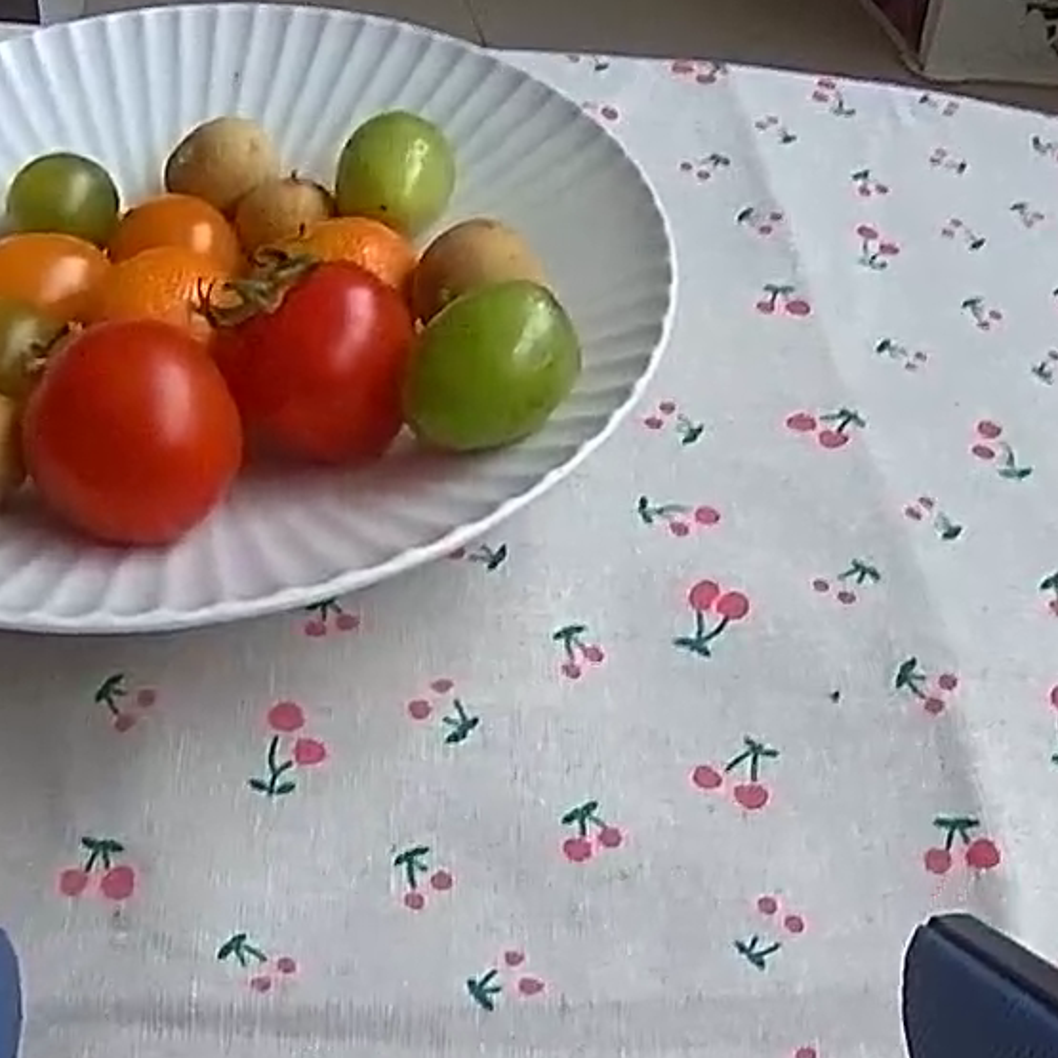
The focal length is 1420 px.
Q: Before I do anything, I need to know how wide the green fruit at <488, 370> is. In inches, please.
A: 1.3
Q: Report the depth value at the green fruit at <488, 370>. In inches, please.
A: 9.8
